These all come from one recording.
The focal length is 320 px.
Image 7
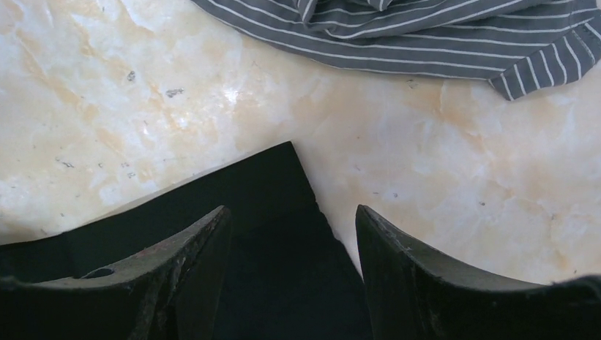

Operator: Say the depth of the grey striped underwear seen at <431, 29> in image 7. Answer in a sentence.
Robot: That's 15.7 cm.
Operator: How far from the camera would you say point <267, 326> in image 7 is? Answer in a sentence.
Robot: It's roughly 20.8 cm from the lens.
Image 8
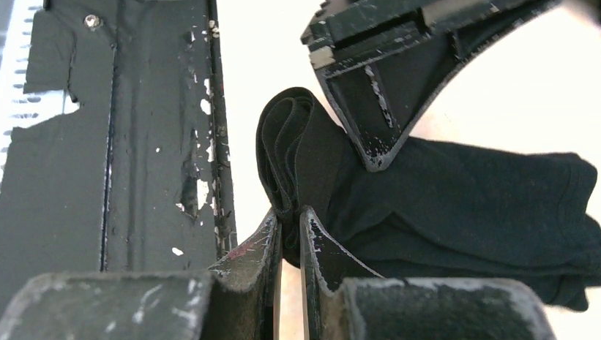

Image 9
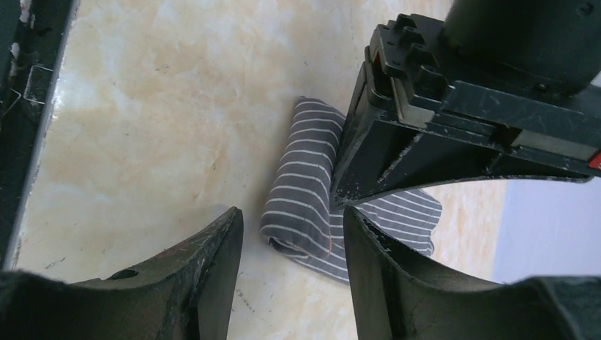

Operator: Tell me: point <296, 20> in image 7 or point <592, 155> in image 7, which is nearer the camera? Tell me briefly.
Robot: Should be point <296, 20> in image 7.
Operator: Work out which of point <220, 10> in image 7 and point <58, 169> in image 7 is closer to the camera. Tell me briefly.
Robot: Point <220, 10> in image 7, by the look of it.
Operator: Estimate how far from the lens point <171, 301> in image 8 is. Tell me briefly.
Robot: Roughly 3.2 cm.
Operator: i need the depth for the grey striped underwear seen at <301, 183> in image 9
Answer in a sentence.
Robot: It's 15.1 cm away.
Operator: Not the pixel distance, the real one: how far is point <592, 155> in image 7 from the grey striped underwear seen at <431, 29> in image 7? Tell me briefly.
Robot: Somewhere around 12.9 cm.
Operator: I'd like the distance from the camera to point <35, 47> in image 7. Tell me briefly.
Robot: Roughly 17.5 cm.
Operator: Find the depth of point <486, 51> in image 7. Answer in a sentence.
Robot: The depth is 15.9 cm.
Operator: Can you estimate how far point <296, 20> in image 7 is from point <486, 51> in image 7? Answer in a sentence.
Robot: They're about 9.7 cm apart.
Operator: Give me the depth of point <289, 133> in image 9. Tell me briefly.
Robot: 18.0 cm, roughly.
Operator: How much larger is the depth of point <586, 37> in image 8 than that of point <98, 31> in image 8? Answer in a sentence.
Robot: It's 7.0 cm farther away.
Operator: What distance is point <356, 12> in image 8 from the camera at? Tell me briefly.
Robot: 11.8 cm or so.
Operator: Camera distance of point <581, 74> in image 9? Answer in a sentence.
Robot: Point <581, 74> in image 9 sits about 10.2 cm away.
